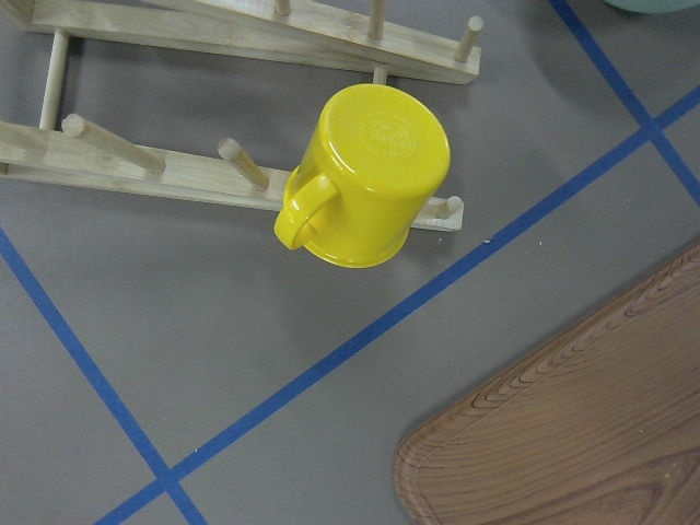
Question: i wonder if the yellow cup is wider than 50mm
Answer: Yes

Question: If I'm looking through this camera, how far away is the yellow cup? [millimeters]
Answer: 229mm

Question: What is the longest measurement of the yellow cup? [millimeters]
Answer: 94mm

